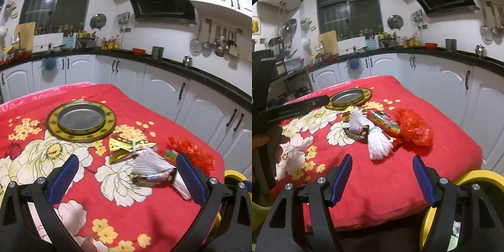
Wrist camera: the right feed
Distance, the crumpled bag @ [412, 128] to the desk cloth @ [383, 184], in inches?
Roughly 4.3 in in a straight line.

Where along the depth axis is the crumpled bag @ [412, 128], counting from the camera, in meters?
0.205 m, roughly.

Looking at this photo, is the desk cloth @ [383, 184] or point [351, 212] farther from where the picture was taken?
The desk cloth @ [383, 184], I'd say.

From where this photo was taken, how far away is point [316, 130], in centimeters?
Maybe 31.5 cm.

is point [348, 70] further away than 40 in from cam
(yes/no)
Yes

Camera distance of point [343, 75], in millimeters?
1443 mm from the camera.

